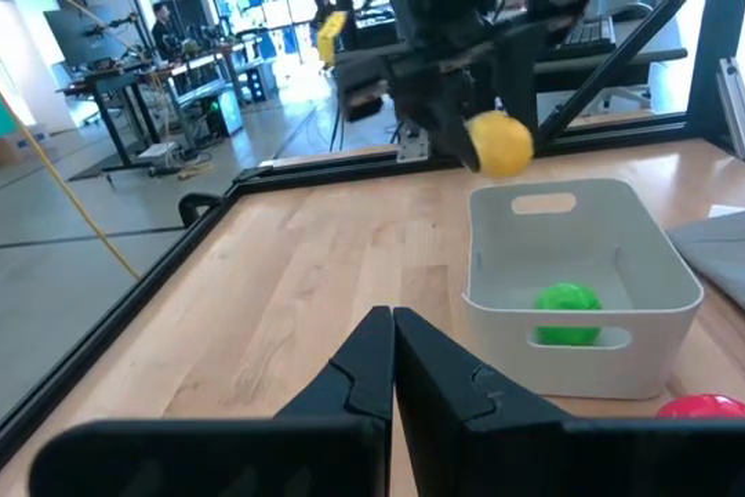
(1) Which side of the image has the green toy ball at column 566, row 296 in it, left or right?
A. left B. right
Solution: B. right
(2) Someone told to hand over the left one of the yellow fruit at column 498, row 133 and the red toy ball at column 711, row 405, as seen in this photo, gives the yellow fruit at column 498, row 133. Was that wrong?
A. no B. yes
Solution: A. no
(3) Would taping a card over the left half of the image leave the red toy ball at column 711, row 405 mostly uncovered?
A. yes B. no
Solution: A. yes
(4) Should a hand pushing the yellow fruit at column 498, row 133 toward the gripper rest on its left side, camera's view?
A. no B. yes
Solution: A. no
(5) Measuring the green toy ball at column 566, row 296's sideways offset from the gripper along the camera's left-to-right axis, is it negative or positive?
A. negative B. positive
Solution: B. positive
